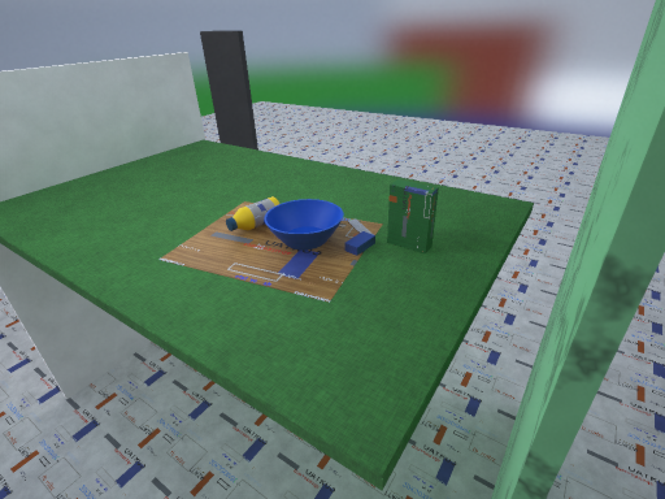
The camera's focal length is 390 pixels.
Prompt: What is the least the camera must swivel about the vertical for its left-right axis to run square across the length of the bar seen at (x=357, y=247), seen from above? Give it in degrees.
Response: 42

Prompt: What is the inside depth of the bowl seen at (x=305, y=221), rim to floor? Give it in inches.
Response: 2.1

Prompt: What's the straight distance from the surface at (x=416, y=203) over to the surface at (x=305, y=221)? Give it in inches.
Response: 10.9

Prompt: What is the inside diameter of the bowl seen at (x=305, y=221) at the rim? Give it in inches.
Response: 6.5

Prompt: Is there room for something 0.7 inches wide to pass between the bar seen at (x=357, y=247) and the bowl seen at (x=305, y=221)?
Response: Yes.

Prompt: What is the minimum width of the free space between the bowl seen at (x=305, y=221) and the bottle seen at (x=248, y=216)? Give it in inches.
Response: 1.3

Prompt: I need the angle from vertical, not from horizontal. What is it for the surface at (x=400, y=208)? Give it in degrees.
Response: 0

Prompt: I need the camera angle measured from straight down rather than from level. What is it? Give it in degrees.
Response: 59

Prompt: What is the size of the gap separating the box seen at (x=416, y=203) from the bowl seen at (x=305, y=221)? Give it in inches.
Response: 3.8

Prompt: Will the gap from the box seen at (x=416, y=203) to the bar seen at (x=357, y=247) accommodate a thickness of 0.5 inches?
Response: Yes.

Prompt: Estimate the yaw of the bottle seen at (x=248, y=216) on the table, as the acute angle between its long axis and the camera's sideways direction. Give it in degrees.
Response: 42

